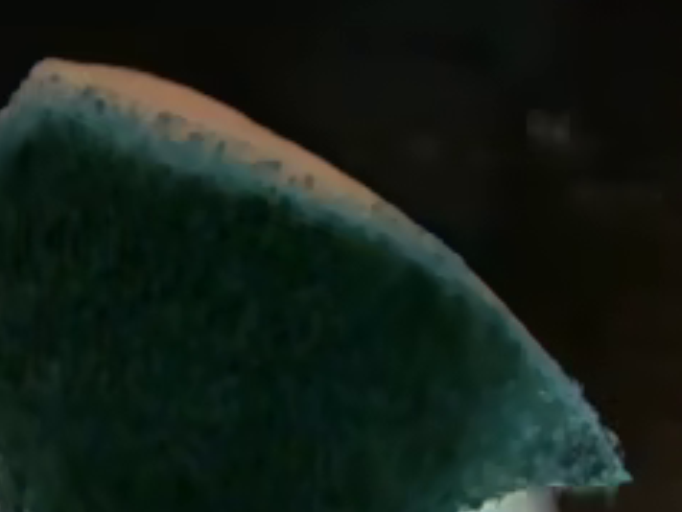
deeper of the green sponge at (217, 444) and pixel (530, 148): Pixel (530, 148)
Distance (the green sponge at (217, 444), pixel (349, 10)): 94 millimetres
deeper of pixel (620, 372) and pixel (366, 113): Pixel (620, 372)
pixel (349, 10) compared to pixel (372, 415), nearer: Pixel (372, 415)
direct distance pixel (93, 496)–pixel (165, 21): 82 millimetres
est. distance pixel (372, 415) to pixel (620, 372): 122 millimetres
pixel (93, 496)/pixel (165, 21) farther from lens: Pixel (165, 21)
